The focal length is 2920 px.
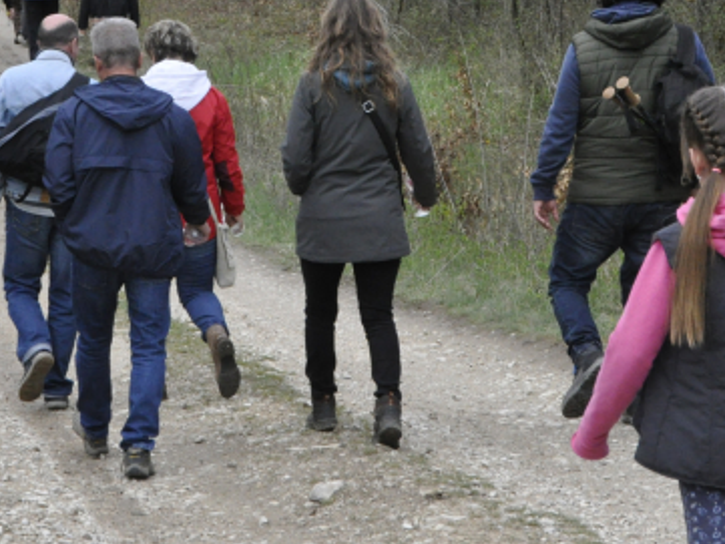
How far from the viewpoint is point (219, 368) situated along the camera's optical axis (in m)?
13.1

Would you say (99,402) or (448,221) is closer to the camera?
(99,402)

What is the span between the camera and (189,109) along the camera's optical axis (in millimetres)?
13895

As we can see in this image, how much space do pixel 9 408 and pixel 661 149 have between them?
4023mm

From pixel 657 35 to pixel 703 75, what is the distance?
0.25m

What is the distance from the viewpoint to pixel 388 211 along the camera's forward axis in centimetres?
1226

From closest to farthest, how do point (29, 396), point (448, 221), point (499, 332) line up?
1. point (29, 396)
2. point (499, 332)
3. point (448, 221)

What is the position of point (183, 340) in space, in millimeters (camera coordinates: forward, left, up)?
(17351, 1060, -406)

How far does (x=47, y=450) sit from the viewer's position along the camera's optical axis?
13060 millimetres

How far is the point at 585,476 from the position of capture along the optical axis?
12.0 m

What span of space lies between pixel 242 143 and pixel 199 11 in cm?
1653

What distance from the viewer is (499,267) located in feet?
64.9

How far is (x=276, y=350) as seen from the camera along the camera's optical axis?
17059 mm

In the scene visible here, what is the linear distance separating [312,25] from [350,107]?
2944cm

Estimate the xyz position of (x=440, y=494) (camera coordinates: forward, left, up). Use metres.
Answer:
(11.57, -0.31, -0.88)

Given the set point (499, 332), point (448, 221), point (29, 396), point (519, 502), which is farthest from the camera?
point (448, 221)

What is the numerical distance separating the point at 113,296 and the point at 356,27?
4.94 ft

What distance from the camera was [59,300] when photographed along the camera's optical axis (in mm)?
13725

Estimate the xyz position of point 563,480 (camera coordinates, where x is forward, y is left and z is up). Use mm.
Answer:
(11952, -811, -845)

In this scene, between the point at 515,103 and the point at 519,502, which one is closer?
the point at 519,502

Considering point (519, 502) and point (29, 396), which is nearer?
point (519, 502)

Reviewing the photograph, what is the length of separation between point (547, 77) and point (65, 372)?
10.9 metres

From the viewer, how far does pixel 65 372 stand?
1447cm
